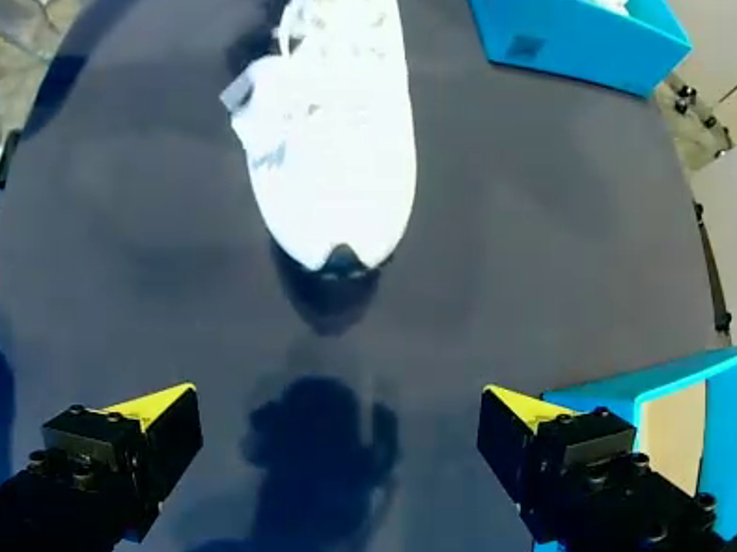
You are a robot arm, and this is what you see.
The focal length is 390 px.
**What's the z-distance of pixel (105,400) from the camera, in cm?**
That's 31.2 cm.

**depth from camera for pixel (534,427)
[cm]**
Depth: 9.3 cm.

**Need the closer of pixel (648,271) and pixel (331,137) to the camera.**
It looks like pixel (331,137) is nearer.

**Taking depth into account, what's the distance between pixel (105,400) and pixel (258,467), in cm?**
I get 16.6 cm.

